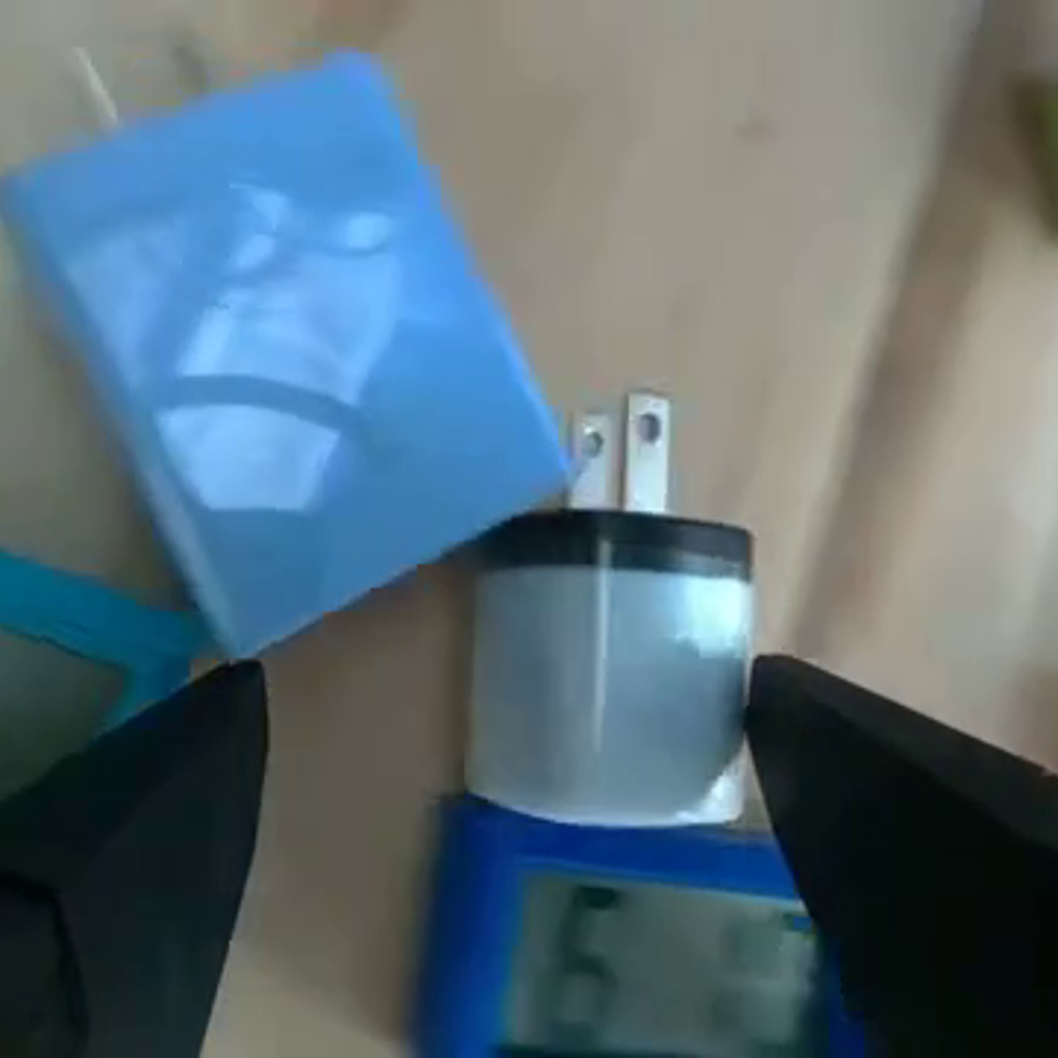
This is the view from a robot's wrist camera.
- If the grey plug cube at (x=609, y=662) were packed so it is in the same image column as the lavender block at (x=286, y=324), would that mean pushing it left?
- yes
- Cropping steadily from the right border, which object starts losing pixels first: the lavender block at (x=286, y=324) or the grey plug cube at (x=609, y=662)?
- the grey plug cube
